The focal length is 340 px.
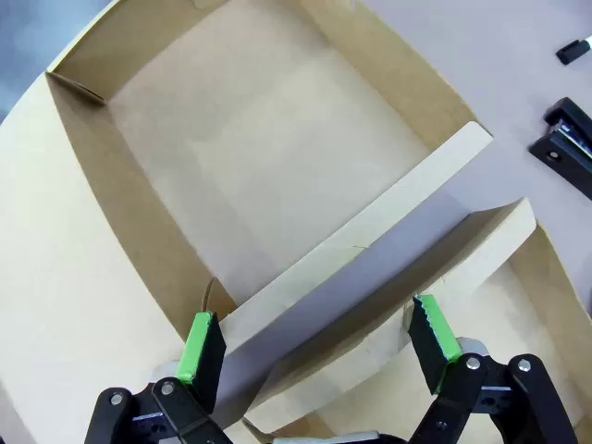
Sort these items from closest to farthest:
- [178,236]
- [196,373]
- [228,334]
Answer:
[196,373] < [228,334] < [178,236]

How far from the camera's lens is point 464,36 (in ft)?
0.781

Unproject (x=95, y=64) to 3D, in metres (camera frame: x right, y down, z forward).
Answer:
(-0.170, -0.138, 0.225)

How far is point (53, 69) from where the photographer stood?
0.625 feet

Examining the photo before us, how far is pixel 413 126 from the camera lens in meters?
0.236

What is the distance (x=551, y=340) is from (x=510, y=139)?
17.5 cm

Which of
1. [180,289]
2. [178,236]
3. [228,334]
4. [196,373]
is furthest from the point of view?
[178,236]

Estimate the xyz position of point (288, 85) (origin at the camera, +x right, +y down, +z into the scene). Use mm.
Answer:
(-7, -115, 256)

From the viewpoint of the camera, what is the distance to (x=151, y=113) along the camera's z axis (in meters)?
0.270

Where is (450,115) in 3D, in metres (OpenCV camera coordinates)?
(0.092, -0.066, 0.177)

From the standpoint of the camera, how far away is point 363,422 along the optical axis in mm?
232

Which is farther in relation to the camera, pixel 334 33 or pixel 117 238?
pixel 334 33

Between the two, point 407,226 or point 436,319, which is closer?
point 436,319

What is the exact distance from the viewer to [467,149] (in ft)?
0.470

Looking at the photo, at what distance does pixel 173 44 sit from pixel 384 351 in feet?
1.002

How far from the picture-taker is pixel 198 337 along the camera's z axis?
0.381ft

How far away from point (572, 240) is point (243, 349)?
0.290 metres

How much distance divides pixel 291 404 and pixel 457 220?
175mm

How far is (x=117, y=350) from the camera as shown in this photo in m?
0.167

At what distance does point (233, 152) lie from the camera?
0.847 ft

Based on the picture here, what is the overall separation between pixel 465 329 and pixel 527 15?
31.0cm

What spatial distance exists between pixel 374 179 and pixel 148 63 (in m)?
0.235

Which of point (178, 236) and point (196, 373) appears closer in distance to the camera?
point (196, 373)
